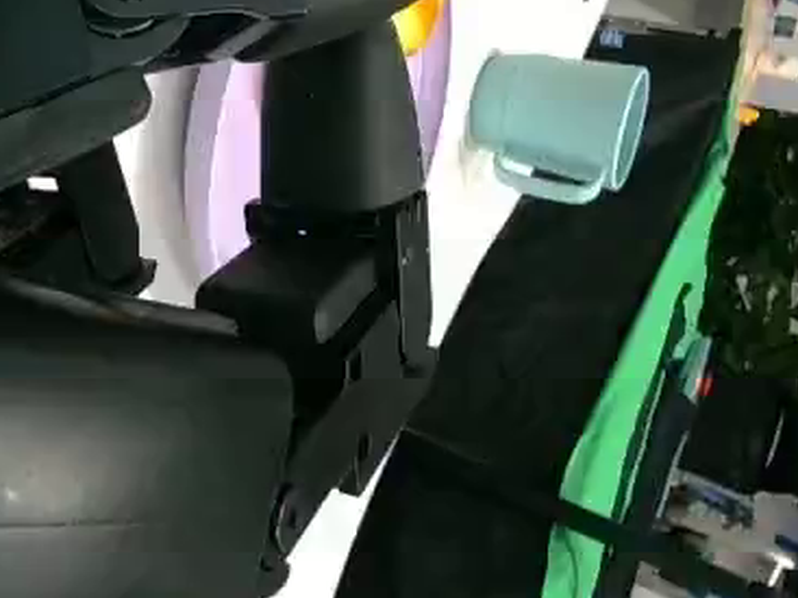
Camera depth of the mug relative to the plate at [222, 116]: farther.
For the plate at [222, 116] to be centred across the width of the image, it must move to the right.
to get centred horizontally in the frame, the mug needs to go left.
